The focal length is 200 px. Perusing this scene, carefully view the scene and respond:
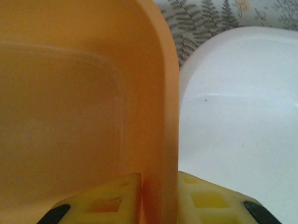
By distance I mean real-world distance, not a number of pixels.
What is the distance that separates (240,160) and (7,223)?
15.2 cm

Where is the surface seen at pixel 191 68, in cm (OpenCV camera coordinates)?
(2.8, -2.9, 13.1)

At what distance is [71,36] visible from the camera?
0.391ft

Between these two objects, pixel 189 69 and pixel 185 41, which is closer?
pixel 189 69

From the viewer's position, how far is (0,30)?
0.380 ft

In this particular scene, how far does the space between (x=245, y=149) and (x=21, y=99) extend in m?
0.16

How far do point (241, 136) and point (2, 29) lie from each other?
17.1cm

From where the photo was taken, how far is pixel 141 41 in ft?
0.31

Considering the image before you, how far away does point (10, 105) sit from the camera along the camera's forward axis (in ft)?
0.39

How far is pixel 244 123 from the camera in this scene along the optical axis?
14.9 centimetres

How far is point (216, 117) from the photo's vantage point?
14.6cm

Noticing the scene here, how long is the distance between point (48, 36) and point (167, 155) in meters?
0.10

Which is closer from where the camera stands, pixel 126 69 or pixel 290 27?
pixel 126 69

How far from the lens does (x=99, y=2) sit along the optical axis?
0.309ft

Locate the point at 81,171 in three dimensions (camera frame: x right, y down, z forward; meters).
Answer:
(-0.042, 0.037, 0.123)

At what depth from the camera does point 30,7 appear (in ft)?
0.33

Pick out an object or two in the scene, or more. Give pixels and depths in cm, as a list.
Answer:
- orange tray [64,104]: 12.6 cm

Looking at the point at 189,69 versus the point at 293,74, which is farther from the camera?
the point at 293,74
